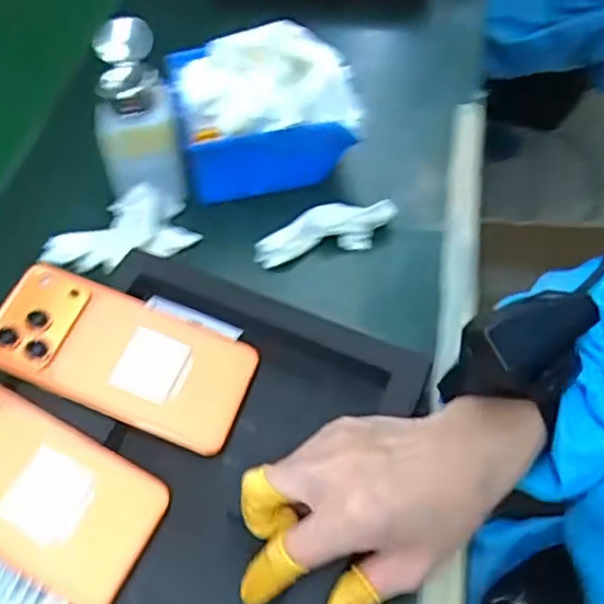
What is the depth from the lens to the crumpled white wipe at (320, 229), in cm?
49.8
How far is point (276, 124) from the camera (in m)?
0.485
